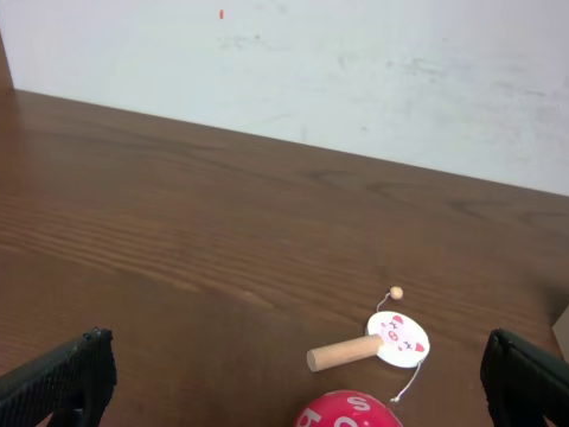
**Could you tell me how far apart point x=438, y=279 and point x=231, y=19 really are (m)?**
0.434 m

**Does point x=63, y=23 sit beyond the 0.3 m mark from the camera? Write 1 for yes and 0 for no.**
1

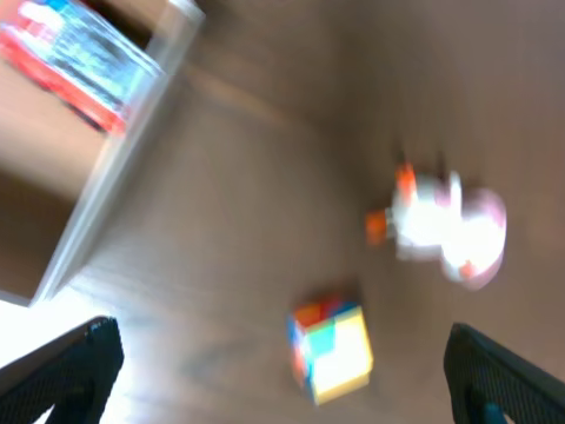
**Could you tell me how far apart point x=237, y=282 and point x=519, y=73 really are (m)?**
0.360 m

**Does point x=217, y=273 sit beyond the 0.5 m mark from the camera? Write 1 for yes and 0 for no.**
0

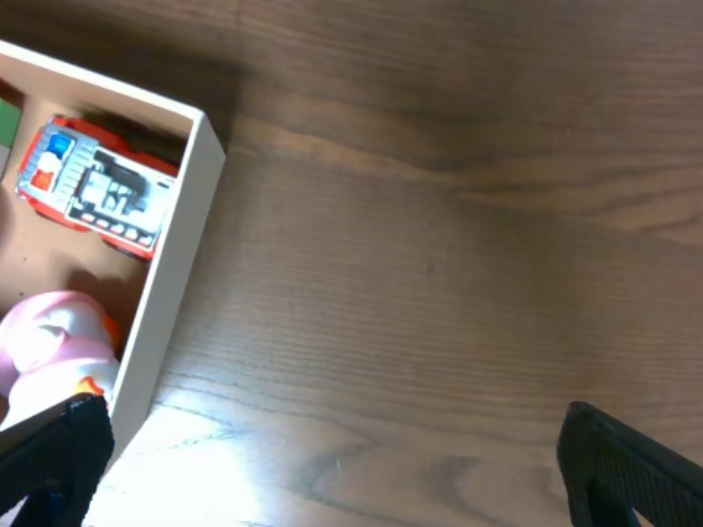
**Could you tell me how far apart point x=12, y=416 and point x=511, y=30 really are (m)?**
0.380 m

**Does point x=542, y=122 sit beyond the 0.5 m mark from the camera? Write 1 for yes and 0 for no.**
0

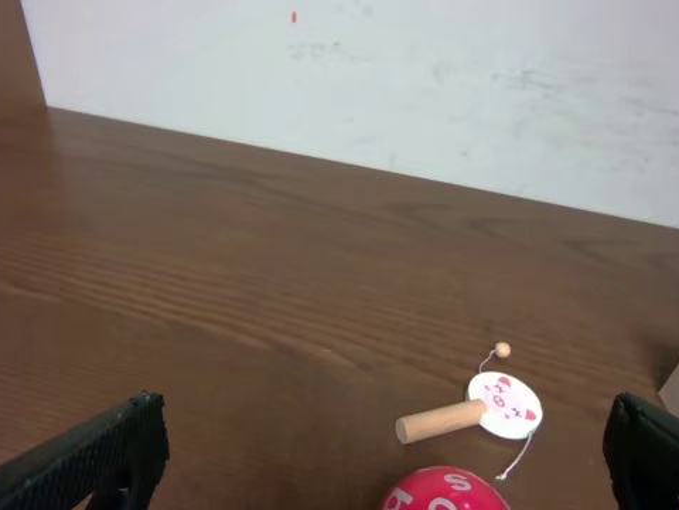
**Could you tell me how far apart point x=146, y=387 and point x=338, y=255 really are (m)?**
0.202 m

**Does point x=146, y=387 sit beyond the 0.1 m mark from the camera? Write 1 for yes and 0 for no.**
1

